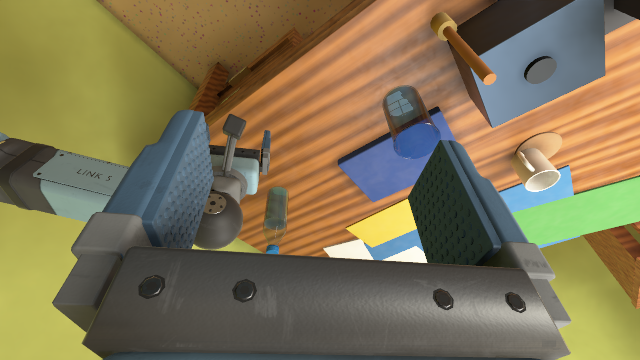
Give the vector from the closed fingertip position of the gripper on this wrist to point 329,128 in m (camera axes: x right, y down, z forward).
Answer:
(0.025, -0.126, 0.643)

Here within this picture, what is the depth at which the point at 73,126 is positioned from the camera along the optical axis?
907mm

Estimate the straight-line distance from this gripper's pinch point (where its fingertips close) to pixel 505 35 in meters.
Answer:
0.540

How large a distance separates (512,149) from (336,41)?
23.49 inches

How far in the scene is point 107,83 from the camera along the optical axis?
1.071 metres

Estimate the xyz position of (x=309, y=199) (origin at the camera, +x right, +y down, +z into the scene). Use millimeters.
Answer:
(-35, 65, 979)

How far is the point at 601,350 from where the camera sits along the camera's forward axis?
204.3cm

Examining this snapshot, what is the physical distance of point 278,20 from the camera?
1265mm

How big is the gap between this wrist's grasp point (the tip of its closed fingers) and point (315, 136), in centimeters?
67.0

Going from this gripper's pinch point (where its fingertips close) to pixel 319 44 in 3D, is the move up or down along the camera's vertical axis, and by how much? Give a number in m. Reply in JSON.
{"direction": "up", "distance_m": 0.276}

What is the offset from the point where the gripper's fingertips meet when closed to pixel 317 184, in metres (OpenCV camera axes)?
(-0.008, 0.023, 0.796)

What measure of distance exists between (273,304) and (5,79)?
117.8 cm

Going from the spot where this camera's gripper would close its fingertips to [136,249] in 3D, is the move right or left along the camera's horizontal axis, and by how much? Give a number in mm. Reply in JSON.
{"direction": "left", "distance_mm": 39}

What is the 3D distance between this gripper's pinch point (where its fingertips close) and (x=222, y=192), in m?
0.296

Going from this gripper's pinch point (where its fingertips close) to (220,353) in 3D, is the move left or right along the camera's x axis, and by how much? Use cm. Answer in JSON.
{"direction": "left", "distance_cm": 1.9}

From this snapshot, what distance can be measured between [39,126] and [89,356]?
2.075ft

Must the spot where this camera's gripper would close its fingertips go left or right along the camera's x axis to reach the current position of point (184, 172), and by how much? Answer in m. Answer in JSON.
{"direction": "left", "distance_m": 0.044}

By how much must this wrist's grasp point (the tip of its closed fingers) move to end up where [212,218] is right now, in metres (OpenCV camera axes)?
(-0.131, 0.056, 0.228)

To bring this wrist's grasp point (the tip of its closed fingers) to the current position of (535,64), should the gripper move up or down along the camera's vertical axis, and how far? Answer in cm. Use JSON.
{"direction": "up", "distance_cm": 19.3}

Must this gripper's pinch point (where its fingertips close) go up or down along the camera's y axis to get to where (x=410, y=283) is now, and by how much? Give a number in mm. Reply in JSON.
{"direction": "down", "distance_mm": 32}
